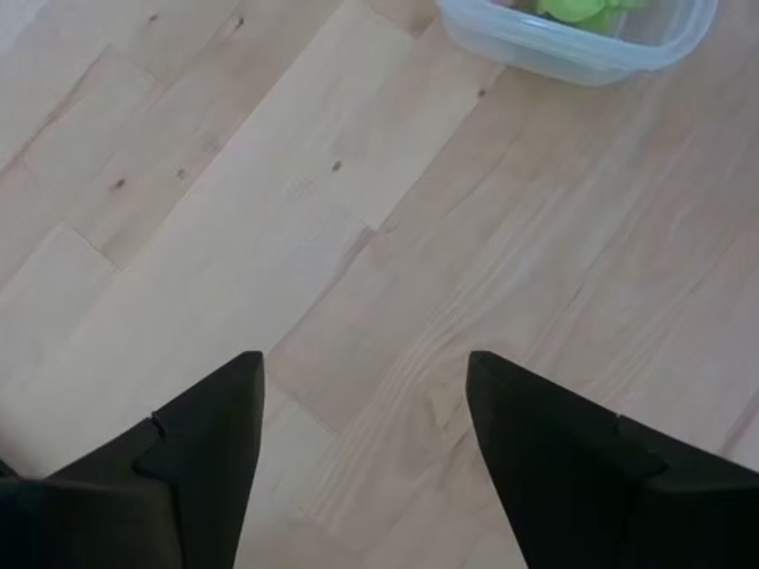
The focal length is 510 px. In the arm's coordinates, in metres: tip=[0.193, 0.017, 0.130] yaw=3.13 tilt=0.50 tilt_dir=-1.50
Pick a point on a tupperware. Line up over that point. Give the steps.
Tupperware: at (573, 40)
Where the gripper would land: (358, 372)
Error right in the picture ≈ 0.092 m
Error up in the picture ≈ 0.139 m
Picture right, in the arm's axes = (cos(yaw), sin(yaw)) = (cos(3.13), sin(3.13)) = (-1.000, 0.012)
Picture up, in the arm's axes = (-sin(yaw), cos(yaw)) = (-0.012, -1.000)
Move = error right * picture right + error up * picture up = 0.092 * (-1.000, 0.012) + 0.139 * (-0.012, -1.000) = (-0.094, -0.138) m
Goal = tip + move = (0.193, 0.017) + (-0.094, -0.138) = (0.099, -0.121) m
Distance to move = sqrt((-0.094)^2 + (-0.138)^2) = 0.167 m
Lined up before the move (within 0.02 m)? 0.167 >= 0.02, so no
